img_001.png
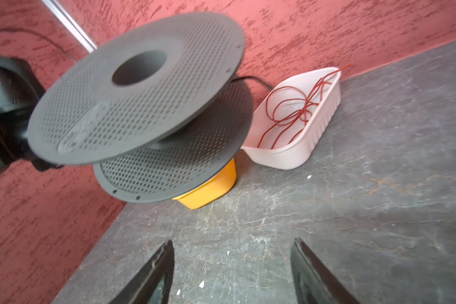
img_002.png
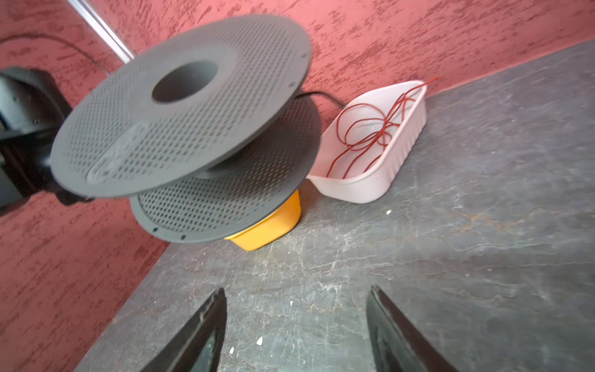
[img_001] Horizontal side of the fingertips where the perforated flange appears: left
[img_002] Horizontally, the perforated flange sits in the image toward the left.
